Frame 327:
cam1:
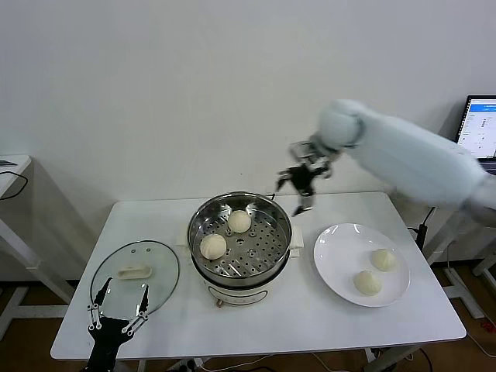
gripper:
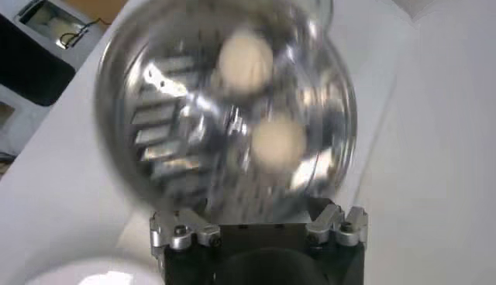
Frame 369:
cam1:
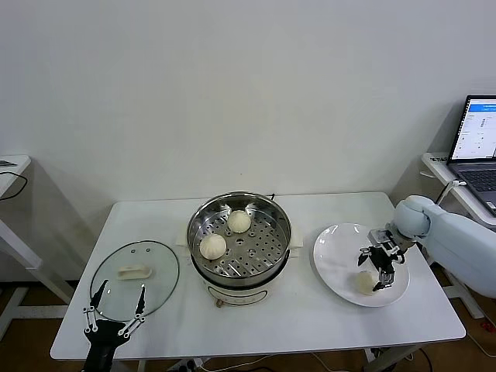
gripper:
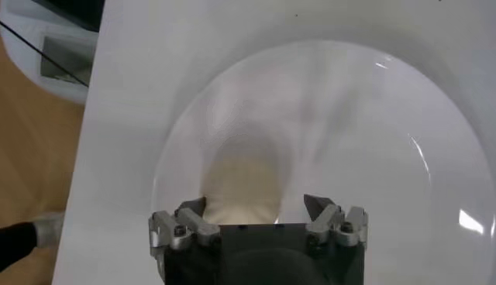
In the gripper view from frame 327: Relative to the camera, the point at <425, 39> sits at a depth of 68 cm.
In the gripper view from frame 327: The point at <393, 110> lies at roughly 62 cm from the camera.
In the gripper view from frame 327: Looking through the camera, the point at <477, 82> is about 69 cm away.
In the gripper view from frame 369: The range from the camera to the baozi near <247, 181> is 25 cm.
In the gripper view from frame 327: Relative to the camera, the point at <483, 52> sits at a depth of 72 cm.
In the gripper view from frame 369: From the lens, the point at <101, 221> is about 26 cm away.
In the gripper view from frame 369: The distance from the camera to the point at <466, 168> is 24 cm.
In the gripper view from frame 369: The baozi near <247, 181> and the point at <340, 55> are 15 cm apart.
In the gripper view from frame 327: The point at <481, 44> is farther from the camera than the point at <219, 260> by 59 cm.
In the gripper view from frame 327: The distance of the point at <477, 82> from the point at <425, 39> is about 19 cm.
